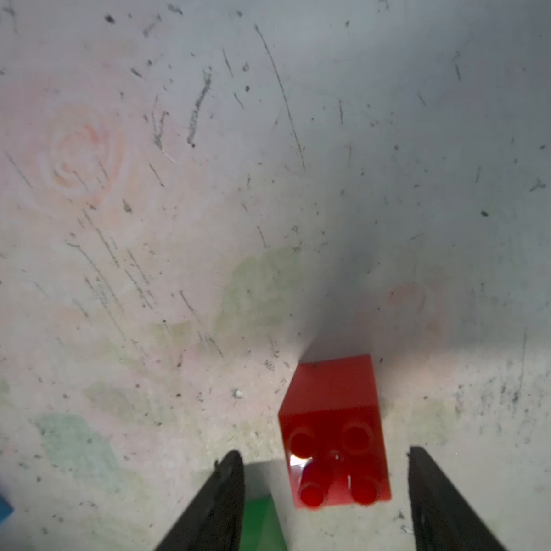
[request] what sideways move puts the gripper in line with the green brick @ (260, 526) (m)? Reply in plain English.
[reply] The left/right displacement of the green brick @ (260, 526) relative to the tool tip is 0.026 metres to the left.
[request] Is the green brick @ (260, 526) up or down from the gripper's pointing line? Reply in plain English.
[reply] For pointing at the green brick @ (260, 526), the required vertical shift in the gripper's frame is down.
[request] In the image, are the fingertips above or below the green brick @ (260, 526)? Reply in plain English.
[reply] The fingertips appear above the green brick @ (260, 526) in the image.
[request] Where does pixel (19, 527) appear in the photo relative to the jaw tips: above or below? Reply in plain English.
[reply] Pixel (19, 527) appears below the jaw tips in the photo.
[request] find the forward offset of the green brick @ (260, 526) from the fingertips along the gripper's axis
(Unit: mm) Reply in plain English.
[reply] Counting only the direction the gripper points, the green brick @ (260, 526) is ahead of the jaw tips by 13 millimetres.
